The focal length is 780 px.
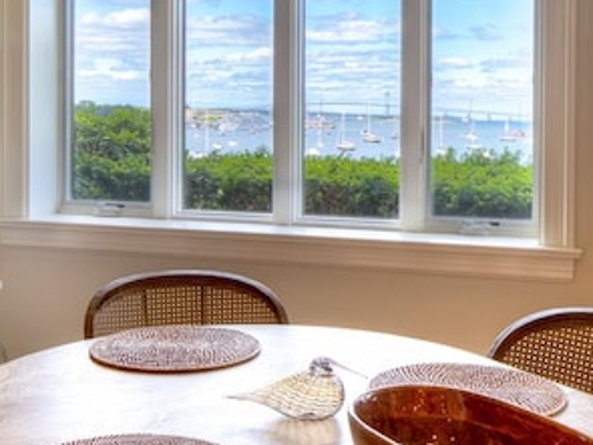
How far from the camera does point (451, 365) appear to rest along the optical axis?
169 cm

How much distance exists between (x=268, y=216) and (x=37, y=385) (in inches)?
64.5

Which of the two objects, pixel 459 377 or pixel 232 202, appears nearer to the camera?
pixel 459 377

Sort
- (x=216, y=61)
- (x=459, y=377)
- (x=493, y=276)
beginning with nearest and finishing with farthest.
(x=459, y=377), (x=493, y=276), (x=216, y=61)

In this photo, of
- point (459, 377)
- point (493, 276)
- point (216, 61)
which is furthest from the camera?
point (216, 61)

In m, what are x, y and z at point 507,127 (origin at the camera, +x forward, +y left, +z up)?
(2.84, -0.79, 0.35)

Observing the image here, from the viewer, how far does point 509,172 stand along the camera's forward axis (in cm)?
285

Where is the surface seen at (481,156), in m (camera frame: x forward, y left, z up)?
(2.88, -0.69, 0.25)

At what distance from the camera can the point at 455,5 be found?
286cm

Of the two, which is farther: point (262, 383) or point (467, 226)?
point (467, 226)

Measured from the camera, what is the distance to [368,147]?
3040 mm

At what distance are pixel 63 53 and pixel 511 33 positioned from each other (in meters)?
1.90

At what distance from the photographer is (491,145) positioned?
9.39 feet

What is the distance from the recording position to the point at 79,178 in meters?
3.47

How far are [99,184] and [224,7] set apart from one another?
93 centimetres

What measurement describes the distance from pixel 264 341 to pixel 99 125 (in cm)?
181

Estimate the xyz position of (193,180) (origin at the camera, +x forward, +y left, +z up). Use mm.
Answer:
(3308, 418, 179)

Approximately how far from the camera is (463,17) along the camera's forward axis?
2.85 metres

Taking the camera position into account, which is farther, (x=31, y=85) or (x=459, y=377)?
(x=31, y=85)

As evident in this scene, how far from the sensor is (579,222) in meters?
2.63

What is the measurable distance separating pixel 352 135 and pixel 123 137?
3.27 feet

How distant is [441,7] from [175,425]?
200 cm

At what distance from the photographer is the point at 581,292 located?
2.64 m
